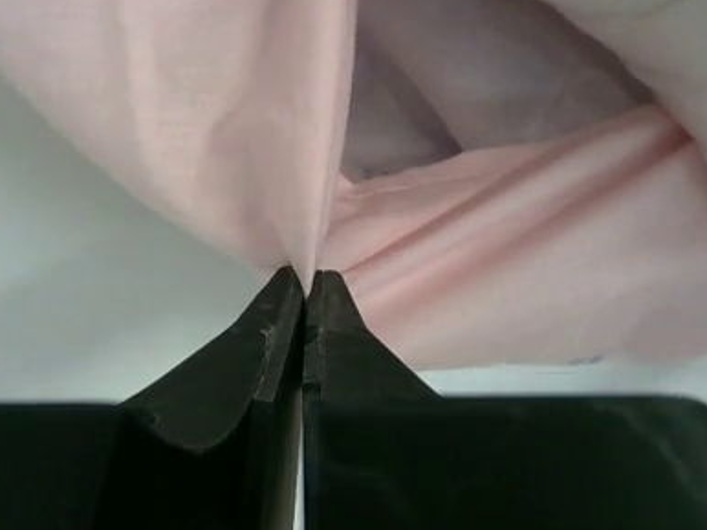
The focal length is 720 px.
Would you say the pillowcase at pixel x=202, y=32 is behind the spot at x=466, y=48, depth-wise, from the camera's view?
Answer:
nope
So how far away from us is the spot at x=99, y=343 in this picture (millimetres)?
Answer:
about 268 millimetres
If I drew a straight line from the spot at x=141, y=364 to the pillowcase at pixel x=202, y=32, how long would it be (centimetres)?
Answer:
about 13.4 centimetres
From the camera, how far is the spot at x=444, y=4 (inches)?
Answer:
about 9.5 inches
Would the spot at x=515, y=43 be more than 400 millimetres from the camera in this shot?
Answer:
nope
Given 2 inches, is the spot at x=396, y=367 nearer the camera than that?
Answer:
nope
